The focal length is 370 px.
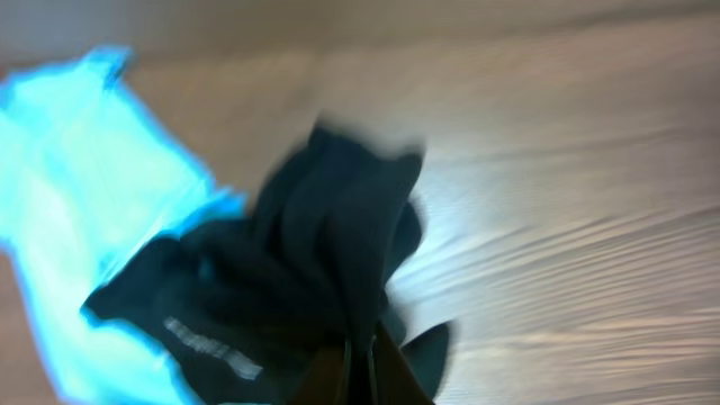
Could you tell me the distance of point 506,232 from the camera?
42.6 cm

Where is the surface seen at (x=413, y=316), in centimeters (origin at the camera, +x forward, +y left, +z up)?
(40.6, -5.7, -12.6)

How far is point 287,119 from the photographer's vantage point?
43.6 cm

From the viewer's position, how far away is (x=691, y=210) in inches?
17.31

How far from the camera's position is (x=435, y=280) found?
41.3 cm

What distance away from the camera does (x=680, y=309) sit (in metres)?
0.420

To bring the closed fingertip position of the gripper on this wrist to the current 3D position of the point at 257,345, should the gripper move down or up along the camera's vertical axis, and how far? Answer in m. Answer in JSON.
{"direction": "down", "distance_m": 0.114}

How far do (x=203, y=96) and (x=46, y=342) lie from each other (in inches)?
12.22

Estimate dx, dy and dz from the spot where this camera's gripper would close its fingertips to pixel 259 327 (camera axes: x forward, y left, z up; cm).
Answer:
(28.7, 10.6, -9.7)

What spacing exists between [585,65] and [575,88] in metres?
0.035

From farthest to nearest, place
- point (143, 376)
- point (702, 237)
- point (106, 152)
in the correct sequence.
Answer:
1. point (702, 237)
2. point (106, 152)
3. point (143, 376)

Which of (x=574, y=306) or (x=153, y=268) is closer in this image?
(x=153, y=268)

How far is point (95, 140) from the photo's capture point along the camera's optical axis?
1.335ft

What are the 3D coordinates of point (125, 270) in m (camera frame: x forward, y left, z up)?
(0.381, 0.248, -0.070)

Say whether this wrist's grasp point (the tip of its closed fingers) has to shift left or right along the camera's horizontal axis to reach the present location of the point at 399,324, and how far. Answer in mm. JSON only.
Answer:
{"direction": "right", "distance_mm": 43}

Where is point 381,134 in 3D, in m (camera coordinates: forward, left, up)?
(0.438, -0.024, 0.082)

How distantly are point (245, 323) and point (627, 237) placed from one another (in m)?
0.448

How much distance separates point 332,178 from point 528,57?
11.69 inches

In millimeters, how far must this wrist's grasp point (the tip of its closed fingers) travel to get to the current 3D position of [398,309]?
324

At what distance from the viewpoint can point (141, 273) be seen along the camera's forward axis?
38.1cm

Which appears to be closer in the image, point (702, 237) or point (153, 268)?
point (153, 268)

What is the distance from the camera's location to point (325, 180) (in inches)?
15.76

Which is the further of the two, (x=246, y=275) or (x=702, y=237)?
(x=702, y=237)

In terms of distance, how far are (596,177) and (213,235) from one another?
45.5cm

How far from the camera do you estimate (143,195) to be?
1.322 feet

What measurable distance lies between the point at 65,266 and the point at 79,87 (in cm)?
19.9

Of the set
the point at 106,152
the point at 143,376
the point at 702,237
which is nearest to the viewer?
the point at 143,376
